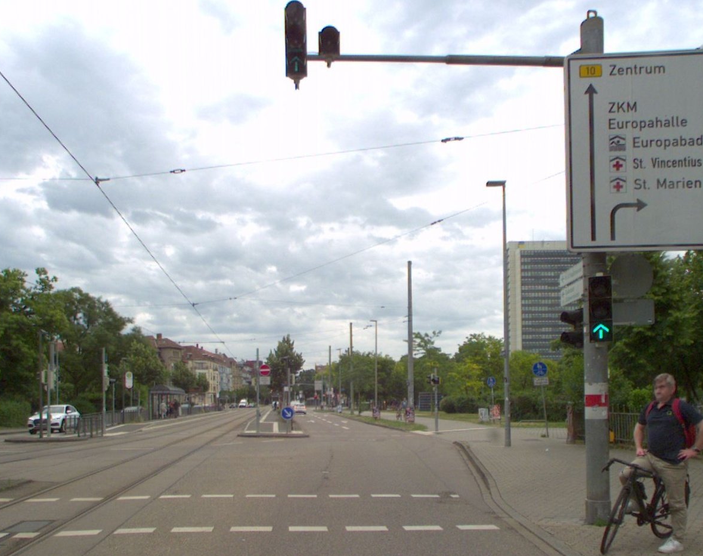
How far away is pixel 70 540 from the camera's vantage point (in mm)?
5958

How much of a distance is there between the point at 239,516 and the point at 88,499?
322cm

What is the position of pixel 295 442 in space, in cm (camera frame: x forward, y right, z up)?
(2296, -237, -666)

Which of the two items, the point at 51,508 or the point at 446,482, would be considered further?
the point at 446,482

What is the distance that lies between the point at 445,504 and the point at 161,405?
4672 centimetres

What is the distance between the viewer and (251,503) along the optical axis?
8272 millimetres

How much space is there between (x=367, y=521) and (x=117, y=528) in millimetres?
3143

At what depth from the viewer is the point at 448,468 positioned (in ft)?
45.3

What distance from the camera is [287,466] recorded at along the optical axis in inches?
537

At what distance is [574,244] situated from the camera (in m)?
7.45

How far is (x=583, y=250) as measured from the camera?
24.5 feet

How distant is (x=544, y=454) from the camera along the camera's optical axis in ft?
50.0

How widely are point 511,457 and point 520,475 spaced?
11.5ft

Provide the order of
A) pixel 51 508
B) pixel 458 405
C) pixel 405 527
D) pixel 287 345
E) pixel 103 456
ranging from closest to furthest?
pixel 405 527 < pixel 51 508 < pixel 103 456 < pixel 287 345 < pixel 458 405

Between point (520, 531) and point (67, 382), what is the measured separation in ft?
256

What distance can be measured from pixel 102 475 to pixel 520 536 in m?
9.39

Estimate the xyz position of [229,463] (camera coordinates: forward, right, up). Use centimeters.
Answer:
(1440, -325, -475)

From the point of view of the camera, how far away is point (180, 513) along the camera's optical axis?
24.3 feet

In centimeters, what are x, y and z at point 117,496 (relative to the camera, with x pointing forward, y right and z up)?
(913, -400, -361)

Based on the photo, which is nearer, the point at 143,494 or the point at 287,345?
the point at 143,494

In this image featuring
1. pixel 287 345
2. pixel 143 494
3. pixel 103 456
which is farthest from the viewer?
pixel 287 345

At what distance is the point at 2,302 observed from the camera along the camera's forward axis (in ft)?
140
